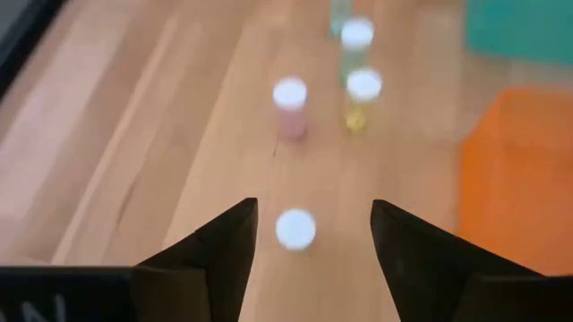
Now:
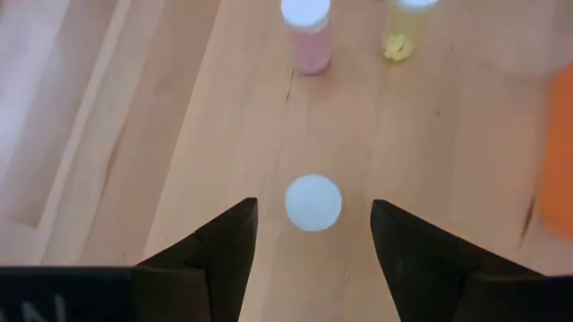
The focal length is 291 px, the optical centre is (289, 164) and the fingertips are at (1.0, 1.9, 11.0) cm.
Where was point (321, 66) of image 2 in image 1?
[300, 132]
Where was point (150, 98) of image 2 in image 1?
[164, 150]
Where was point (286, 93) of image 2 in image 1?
[273, 152]
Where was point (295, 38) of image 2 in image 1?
[281, 112]
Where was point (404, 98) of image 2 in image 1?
[361, 157]
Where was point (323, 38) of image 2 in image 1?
[302, 113]
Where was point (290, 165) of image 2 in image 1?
[277, 204]
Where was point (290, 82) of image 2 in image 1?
[276, 144]
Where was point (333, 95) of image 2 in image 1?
[309, 154]
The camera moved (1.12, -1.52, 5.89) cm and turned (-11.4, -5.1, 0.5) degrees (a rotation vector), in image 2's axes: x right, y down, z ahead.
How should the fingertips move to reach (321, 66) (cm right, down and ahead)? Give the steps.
Same point in image 1: (300, 132)
Lens distortion: small
Corrected for the turn = (300, 132) rotated by (11.4, 5.1, -0.5) degrees = (327, 71)
Parallax in x = 327 − 321 = 6 px, too small to triangulate
Estimated depth ≈ 20.3 cm
Right of the camera = (x − centre x) × depth / focal length = (321 − 289) × 20.3 / 291 = 2.2 cm
Down from the camera = (y − centre y) × depth / focal length = (66 − 164) × 20.3 / 291 = -6.8 cm
From the fingertips = (right, down, depth) − fingertips = (2.2, -6.8, 20.3) − (1.0, 1.9, 11.0) = (1.2, -8.7, 9.3) cm
Between the fingers? no
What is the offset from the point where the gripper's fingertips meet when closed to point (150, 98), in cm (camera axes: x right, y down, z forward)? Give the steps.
Same point in image 1: (164, 150)
Lens distortion: small
Corrected for the turn = (164, 150) rotated by (11.4, 5.1, -0.5) degrees = (190, 93)
Parallax in x = 190 − 150 = 40 px
Pixels from centre = 190 − 289 = -99 px
Depth = (focal length × move right − pixels from centre × move ahead) / parallax = (291 × 1.12 − (-99) × 5.89) / 40 = (325.92 − (-583.11)) / 40 = 909.03 / 40 = 22.7 cm
Right of the camera = (x − centre x) × depth / focal length = (150 − 289) × 22.7 / 291 = -10.8 cm
Down from the camera = (y − centre y) × depth / focal length = (98 − 164) × 22.7 / 291 = -5.1 cm
From the fingertips = (right, down, depth) − fingertips = (-10.8, -5.1, 22.7) − (1.0, 1.9, 11.0) = (-11.8, -7.0, 11.7) cm
Between the fingers? no
